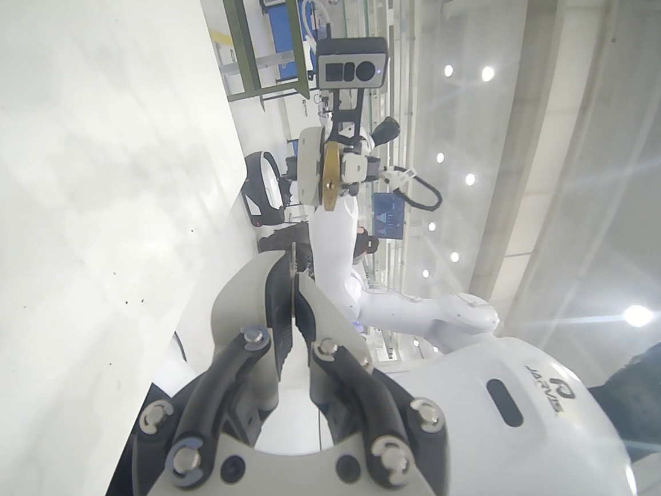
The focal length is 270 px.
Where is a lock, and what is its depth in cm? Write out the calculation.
Pixel: (330, 179)
Opposite edges: (330, 143), (331, 210)
Span in pixels = √((331 − 330)² + (210 − 143)²) = 67 px
Physical span ≈ 5.0 cm
Distance = focal length × physical span ÷ span in pixels = 270 × 5.0 ÷ 67 = 20.1 cm
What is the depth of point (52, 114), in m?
0.187
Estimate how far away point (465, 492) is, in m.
0.327
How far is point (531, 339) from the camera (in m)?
4.438
